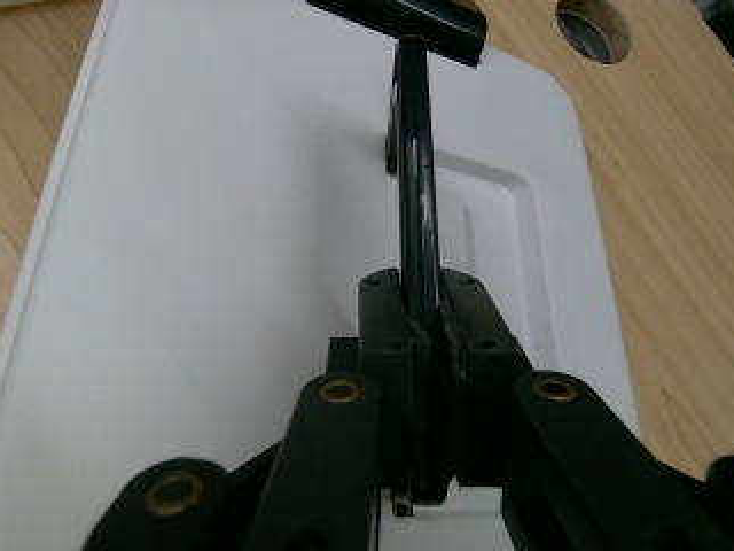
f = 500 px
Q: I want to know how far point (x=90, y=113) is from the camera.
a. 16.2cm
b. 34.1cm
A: a
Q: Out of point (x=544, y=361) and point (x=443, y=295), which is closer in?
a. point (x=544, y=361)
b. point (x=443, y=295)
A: b
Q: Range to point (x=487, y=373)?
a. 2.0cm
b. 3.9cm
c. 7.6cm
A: c
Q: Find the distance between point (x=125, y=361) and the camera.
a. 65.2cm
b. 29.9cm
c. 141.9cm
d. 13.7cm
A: d
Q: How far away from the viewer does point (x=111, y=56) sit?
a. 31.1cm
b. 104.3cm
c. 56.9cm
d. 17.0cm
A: d
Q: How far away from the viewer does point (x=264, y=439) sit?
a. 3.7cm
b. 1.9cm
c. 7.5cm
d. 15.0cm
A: d
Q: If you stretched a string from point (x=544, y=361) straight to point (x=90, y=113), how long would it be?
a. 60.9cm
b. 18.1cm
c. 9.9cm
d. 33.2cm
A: b
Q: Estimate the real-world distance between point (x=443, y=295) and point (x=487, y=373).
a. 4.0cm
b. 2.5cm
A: b
